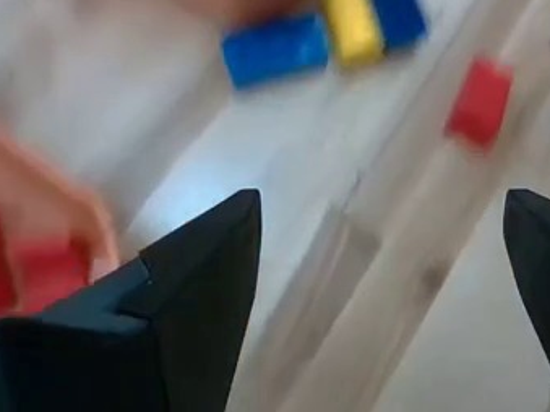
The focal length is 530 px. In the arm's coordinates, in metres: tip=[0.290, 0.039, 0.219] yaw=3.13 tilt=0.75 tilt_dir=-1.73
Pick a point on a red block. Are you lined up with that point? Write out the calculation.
Red block: pixel (477, 114)
Spot straight below the gripper: (302, 300)
Gap right in the image ~ 0.106 m
Gap up in the image ~ 0.109 m
Image right, in the arm's axes = (cos(yaw), sin(yaw)) = (cos(3.13), sin(3.13)) = (-1.000, 0.012)
Image up, in the arm's axes = (-sin(yaw), cos(yaw)) = (-0.012, -1.000)
Move = gap right * image right + gap up * image up = 0.106 * (-1.000, 0.012) + 0.109 * (-0.012, -1.000) = (-0.107, -0.108) m
Target = tip + move = (0.290, 0.039) + (-0.107, -0.108) = (0.183, -0.069) m
Distance to move = sqrt((-0.107)**2 + (-0.108)**2) = 0.152 m
Lined up (within 0.02 m)? 0.152 >= 0.02, so no
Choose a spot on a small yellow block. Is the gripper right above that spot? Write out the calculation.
Small yellow block: pixel (351, 15)
Spot straight below the gripper: (302, 300)
Gap right in the image ~ 0.025 m
Gap up in the image ~ 0.169 m
Image right, in the arm's axes = (cos(yaw), sin(yaw)) = (cos(3.13), sin(3.13)) = (-1.000, 0.012)
Image up, in the arm's axes = (-sin(yaw), cos(yaw)) = (-0.012, -1.000)
Move = gap right * image right + gap up * image up = 0.025 * (-1.000, 0.012) + 0.169 * (-0.012, -1.000) = (-0.027, -0.169) m
Target = tip + move = (0.290, 0.039) + (-0.027, -0.169) = (0.263, -0.130) m
Distance to move = sqrt((-0.027)**2 + (-0.169)**2) = 0.171 m
Lined up (within 0.02 m)? 0.171 >= 0.02, so no
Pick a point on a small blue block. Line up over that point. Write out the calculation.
Small blue block: pixel (279, 49)
Spot straight below the gripper: (302, 300)
Gap right in the image ~ -0.019 m
Gap up in the image ~ 0.148 m
Image right, in the arm's axes = (cos(yaw), sin(yaw)) = (cos(3.13), sin(3.13)) = (-1.000, 0.012)
Image up, in the arm's axes = (-sin(yaw), cos(yaw)) = (-0.012, -1.000)
Move = gap right * image right + gap up * image up = -0.019 * (-1.000, 0.012) + 0.148 * (-0.012, -1.000) = (0.017, -0.148) m
Target = tip + move = (0.290, 0.039) + (0.017, -0.148) = (0.307, -0.109) m
Distance to move = sqrt(0.017**2 + (-0.148)**2) = 0.149 m
Lined up to begin with (within 0.02 m)? 0.149 >= 0.02, so no
